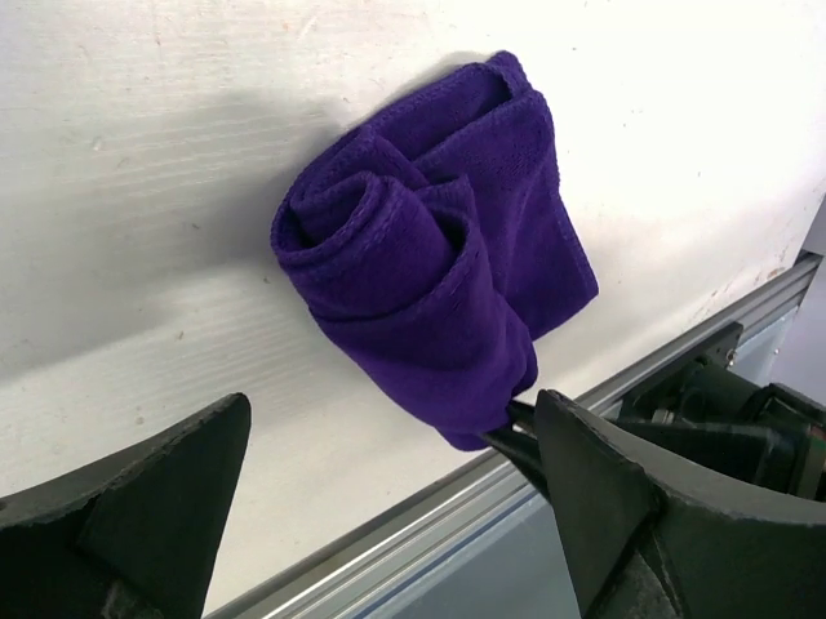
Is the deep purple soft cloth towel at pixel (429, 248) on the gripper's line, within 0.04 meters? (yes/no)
yes
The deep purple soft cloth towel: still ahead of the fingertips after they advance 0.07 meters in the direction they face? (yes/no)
no
